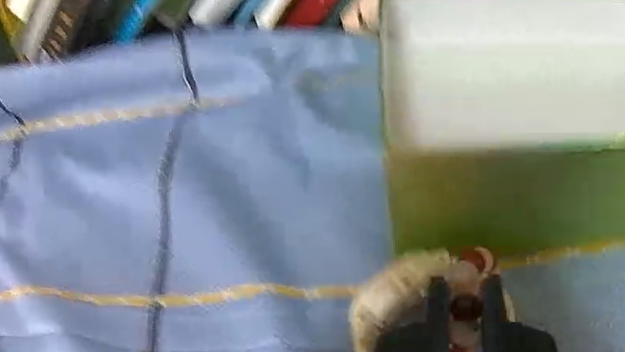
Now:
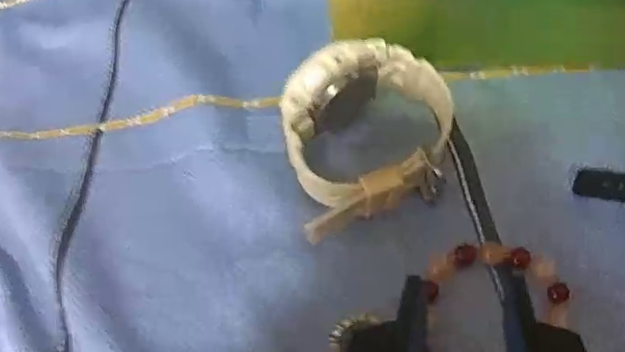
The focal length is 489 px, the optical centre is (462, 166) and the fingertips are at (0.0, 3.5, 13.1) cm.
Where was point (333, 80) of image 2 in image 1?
[401, 299]
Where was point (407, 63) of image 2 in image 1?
[469, 271]
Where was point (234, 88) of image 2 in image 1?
[290, 270]
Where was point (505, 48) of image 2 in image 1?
[558, 233]
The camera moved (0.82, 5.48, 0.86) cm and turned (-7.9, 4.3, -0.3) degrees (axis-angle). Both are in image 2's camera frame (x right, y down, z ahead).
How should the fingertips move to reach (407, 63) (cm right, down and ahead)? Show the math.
Same point in image 1: (469, 271)
Lens distortion: small
Corrected for the turn = (469, 271) rotated by (7.9, -4.3, 0.3) degrees = (432, 202)
Disparity in y = 202 - 63 = 139 px
Pixels from centre = 202 - 166 = 36 px
Depth = (focal length * move down - pixels from centre * move ahead) / disparity = (489 * 5.48 - 36 * 0.86) / 139 = (2679.72 - 30.96) / 139 = 2648.76 / 139 = 19.1 cm
Right of the camera = (x - centre x) * depth / focal length = (407 - 462) * 19.1 / 489 = -2.1 cm
Down from the camera = (y - centre y) * depth / focal length = (63 - 166) * 19.1 / 489 = -4.0 cm
From the fingertips = (right, down, depth) - fingertips = (-2.1, -4.0, 19.1) - (0.0, 3.5, 13.1) = (-2.1, -7.5, 6.0) cm
If I closed now, would that point be between the fingertips? no
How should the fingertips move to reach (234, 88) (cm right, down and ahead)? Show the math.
Same point in image 1: (290, 270)
Lens distortion: too large to triangulate
Depth by eye: about 20.1 cm
Right of the camera: about -10.3 cm
Down from the camera: about -3.5 cm
From the fingertips = (right, down, depth) - fingertips = (-10.3, -3.5, 20.1) - (0.0, 3.5, 13.1) = (-10.3, -7.0, 7.0) cm
If I closed now, would that point be between the fingertips? no
